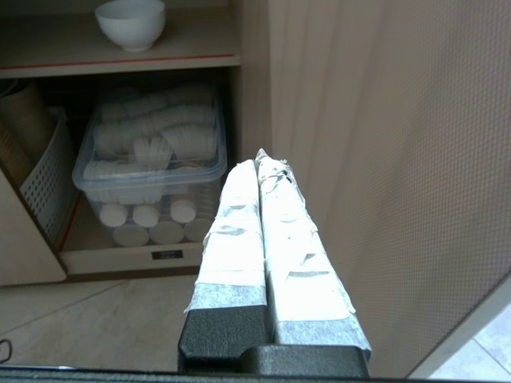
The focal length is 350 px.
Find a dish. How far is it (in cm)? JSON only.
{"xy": [131, 21], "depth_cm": 54.2}
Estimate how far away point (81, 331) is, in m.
0.76
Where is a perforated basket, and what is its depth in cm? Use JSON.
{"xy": [48, 181], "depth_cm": 78.5}
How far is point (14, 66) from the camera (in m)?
0.57
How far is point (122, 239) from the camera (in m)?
0.80
